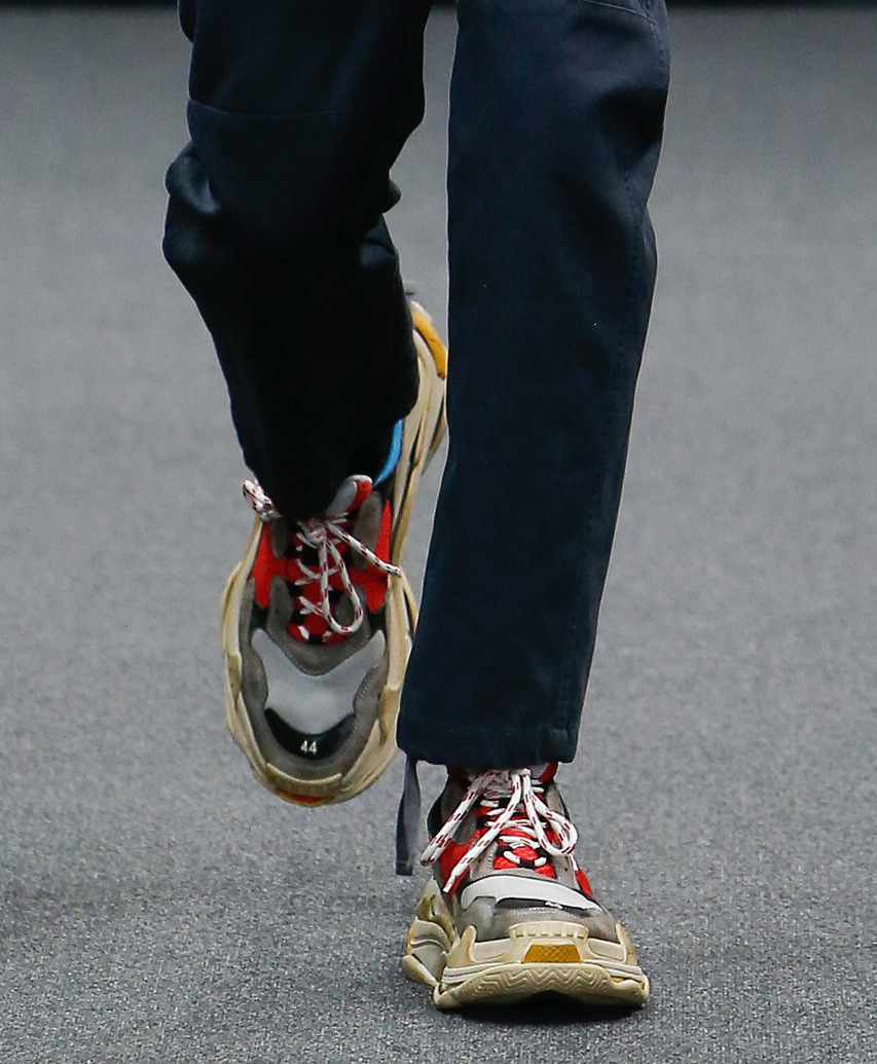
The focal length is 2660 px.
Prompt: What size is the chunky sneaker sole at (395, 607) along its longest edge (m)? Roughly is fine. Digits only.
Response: 0.3

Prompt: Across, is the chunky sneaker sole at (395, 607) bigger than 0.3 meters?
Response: Nope.

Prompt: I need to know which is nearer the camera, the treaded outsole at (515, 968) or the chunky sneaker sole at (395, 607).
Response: treaded outsole

